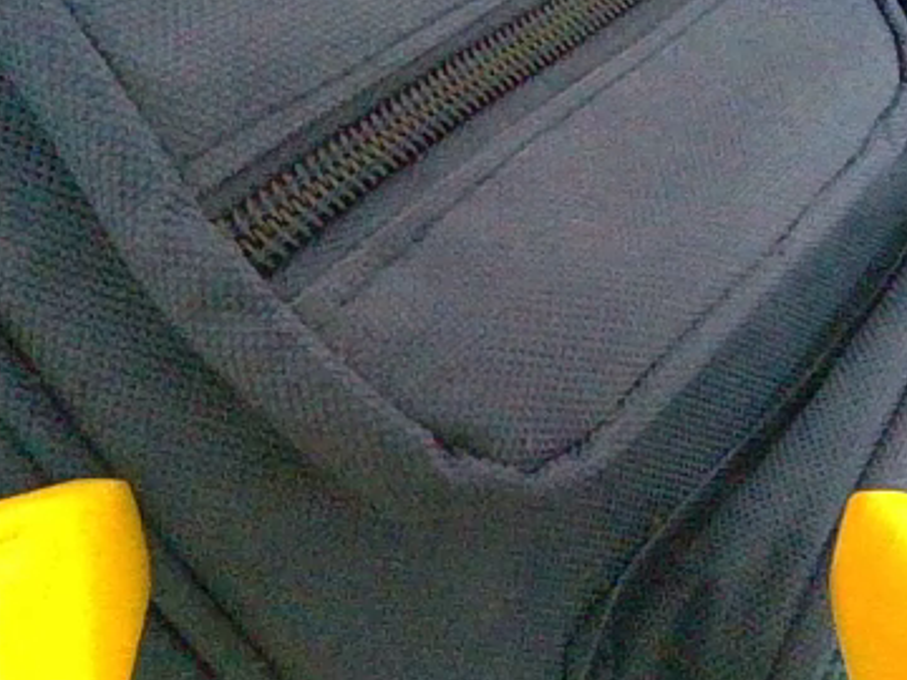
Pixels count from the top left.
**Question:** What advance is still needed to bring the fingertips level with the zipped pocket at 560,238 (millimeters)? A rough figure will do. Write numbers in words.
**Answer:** Twenty-eight millimetres.

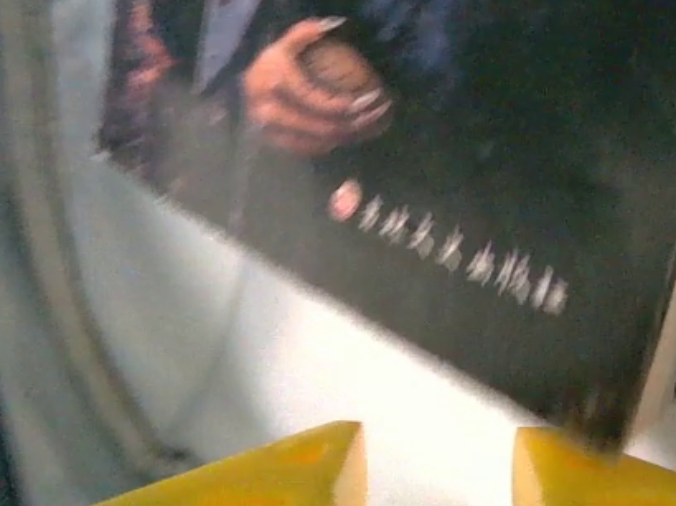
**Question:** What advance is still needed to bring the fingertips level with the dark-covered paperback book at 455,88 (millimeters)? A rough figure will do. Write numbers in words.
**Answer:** Six millimetres.

